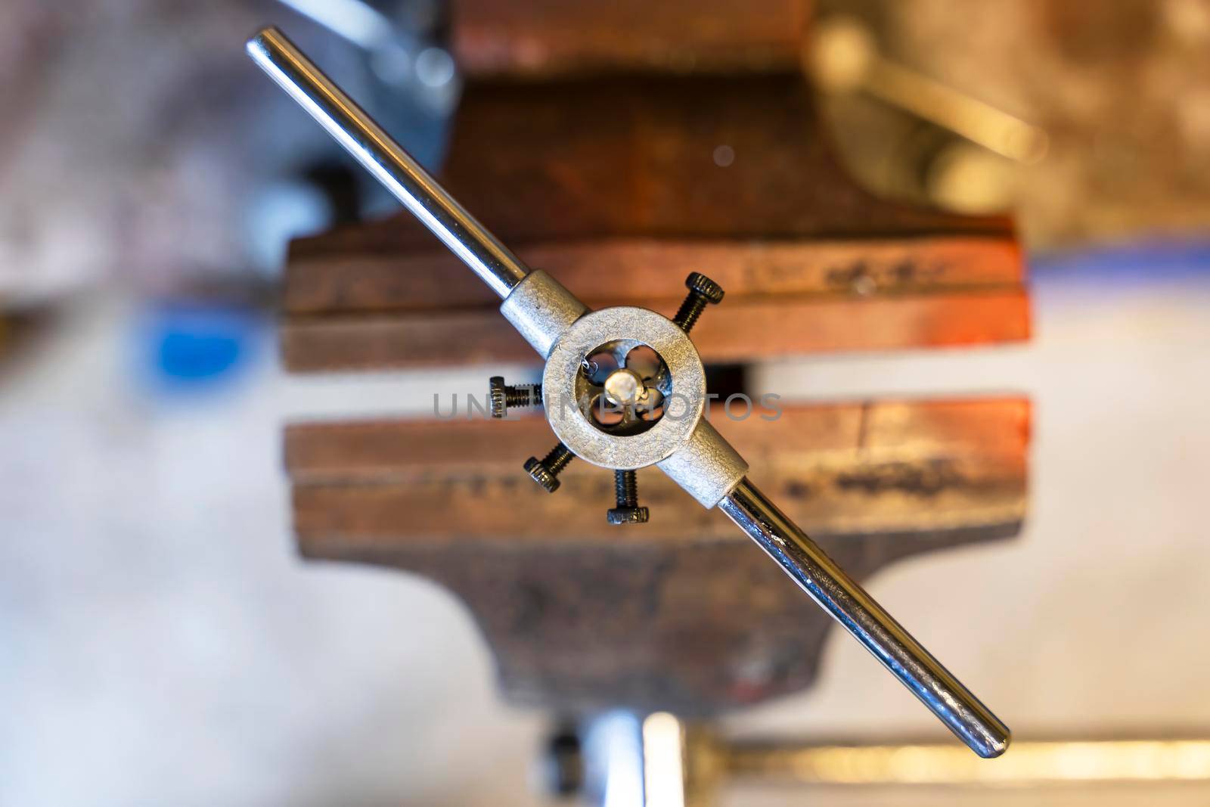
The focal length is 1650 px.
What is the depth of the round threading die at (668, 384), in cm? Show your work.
Edges: (542, 390), (706, 390)
True size ~ 3.1 cm
Size in the image = 706 - 542 = 164 px
Distance from the camera = focal length * true size / size in the image = 1650 * 3.1 / 164 = 31.2 cm
